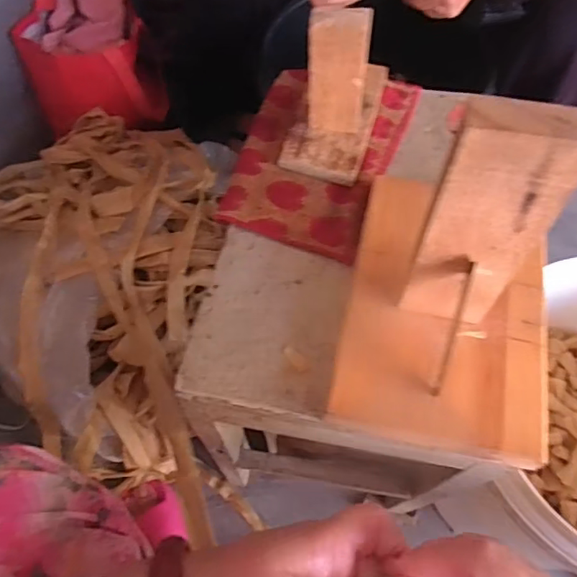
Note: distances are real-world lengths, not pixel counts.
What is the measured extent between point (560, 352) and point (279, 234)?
41.5cm

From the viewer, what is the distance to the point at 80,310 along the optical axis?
0.596 metres

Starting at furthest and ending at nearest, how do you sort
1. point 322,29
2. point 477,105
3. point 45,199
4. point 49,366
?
point 45,199, point 49,366, point 322,29, point 477,105

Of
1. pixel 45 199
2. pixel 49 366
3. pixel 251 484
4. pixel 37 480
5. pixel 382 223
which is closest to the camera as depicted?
pixel 37 480

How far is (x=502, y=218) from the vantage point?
0.279m

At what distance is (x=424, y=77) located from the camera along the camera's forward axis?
76.7 cm

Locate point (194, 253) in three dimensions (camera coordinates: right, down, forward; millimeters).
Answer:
(-113, -43, 639)

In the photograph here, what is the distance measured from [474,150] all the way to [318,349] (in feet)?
0.690

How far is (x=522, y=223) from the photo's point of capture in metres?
0.280

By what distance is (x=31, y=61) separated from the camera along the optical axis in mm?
787

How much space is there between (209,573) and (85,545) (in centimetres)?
10.9

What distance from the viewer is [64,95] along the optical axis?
2.644 feet

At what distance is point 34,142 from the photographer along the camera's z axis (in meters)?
0.882

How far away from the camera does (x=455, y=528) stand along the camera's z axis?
0.757 meters

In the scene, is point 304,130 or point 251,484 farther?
point 251,484

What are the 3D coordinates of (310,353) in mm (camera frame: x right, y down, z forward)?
(16, 48, 409)

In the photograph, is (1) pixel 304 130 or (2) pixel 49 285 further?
(2) pixel 49 285

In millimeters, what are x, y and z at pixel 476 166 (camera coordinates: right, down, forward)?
(88, -58, 251)

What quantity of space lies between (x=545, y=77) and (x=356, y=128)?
30.5 cm

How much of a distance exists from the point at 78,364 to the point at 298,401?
304 millimetres

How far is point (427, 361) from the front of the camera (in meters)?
0.377

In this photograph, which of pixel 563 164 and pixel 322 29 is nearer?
pixel 563 164

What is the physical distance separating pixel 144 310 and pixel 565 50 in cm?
57.4
